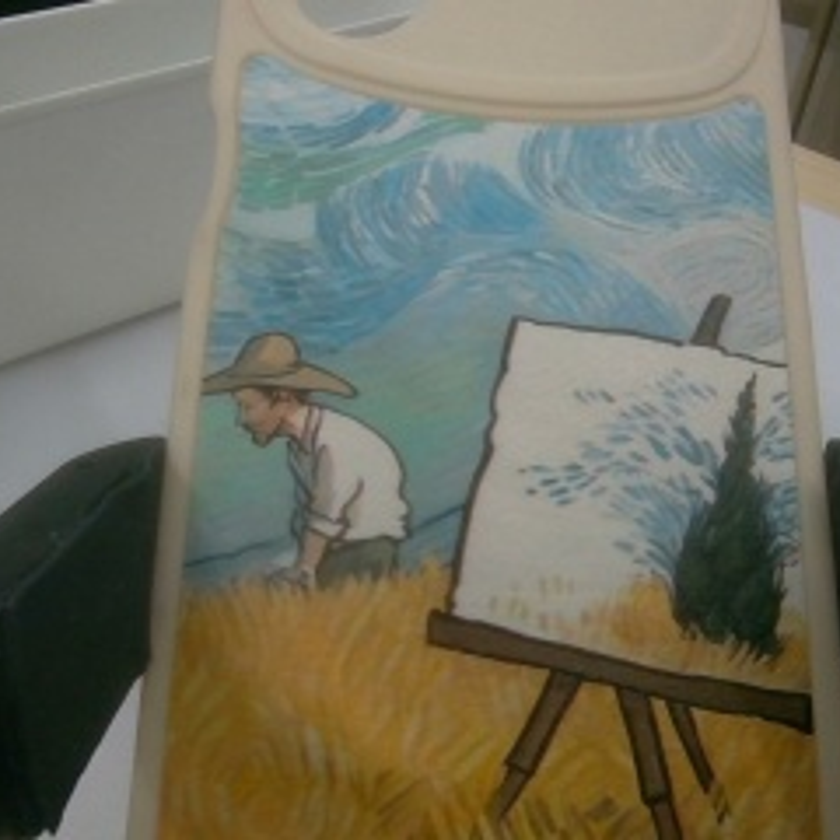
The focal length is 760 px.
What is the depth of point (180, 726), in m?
0.075
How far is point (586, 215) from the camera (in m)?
0.084
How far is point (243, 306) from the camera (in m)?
0.081
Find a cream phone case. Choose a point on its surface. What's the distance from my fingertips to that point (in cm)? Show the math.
Where the fingertips would meet: pixel (482, 464), depth ≈ 11.2 cm
Cream phone case: pixel (498, 621), depth ≈ 7.3 cm
Ahead = object depth - fingertip depth = 7.3 - 11.2 = -3.9 cm
Right of the fingertips ≈ -0.2 cm
Down from the fingertips ≈ 1.3 cm
Total distance = √(ahead² + right² + down²) = √((-3.9)² + (-0.2)² + 1.3²) = 4.1 cm
